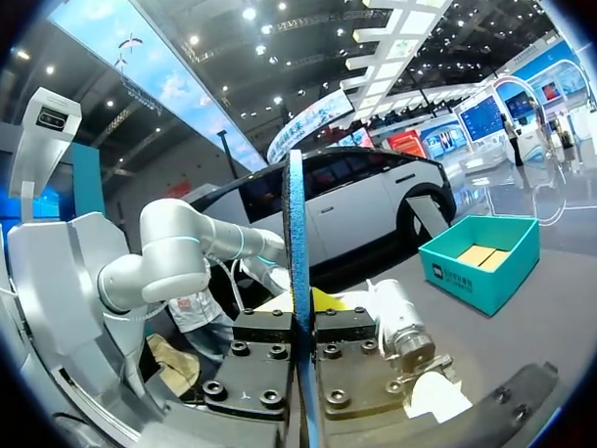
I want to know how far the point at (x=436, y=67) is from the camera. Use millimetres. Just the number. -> 4978
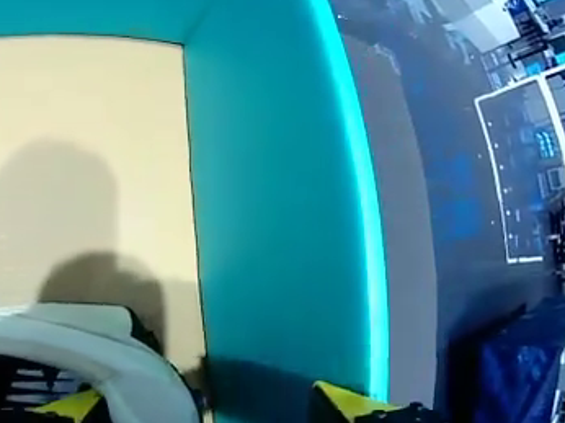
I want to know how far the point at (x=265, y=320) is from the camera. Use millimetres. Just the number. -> 142
